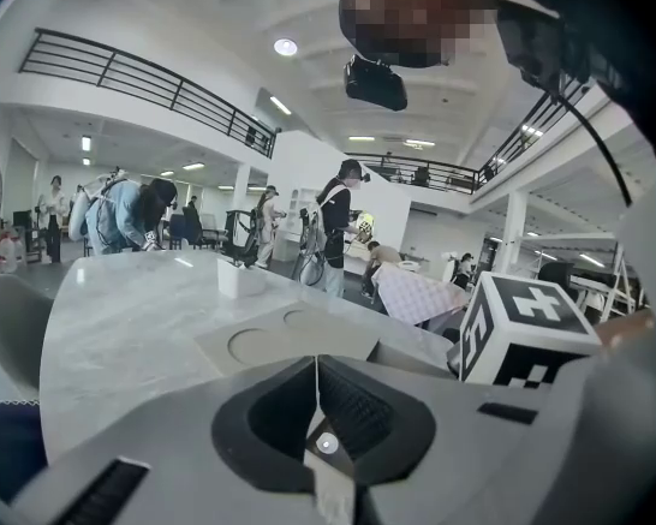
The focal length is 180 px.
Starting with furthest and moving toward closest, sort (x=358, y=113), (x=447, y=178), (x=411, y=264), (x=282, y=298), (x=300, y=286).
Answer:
(x=358, y=113)
(x=447, y=178)
(x=411, y=264)
(x=300, y=286)
(x=282, y=298)

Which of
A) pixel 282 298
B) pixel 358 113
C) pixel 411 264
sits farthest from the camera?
pixel 358 113

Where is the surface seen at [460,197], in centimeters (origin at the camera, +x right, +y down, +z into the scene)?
(359.8, -173.1, 420.2)

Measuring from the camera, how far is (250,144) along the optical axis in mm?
4095

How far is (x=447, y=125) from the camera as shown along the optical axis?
4.60 m

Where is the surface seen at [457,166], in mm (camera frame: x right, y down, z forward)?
(3567, -2599, 4098)

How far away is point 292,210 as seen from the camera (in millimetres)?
4262

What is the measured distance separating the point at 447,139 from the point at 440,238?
12.539 ft

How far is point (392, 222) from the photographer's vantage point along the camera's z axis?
3.70m

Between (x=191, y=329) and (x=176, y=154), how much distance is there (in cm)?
516.3

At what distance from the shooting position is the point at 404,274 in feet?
4.55

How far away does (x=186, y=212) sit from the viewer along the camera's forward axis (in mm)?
2272

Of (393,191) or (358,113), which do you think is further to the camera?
(358,113)

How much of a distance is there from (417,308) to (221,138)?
4625 millimetres

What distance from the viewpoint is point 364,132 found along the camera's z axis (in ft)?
20.48

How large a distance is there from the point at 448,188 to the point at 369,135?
12.799 ft

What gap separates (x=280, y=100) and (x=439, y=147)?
5.90m

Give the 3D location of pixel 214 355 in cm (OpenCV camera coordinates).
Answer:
(-13.8, 11.6, 18.3)

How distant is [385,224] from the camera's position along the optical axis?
3.75 m

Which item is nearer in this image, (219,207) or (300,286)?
(300,286)

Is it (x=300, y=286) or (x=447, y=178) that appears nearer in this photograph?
(x=300, y=286)

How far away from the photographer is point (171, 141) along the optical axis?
7.921 feet

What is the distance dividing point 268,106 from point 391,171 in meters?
4.35
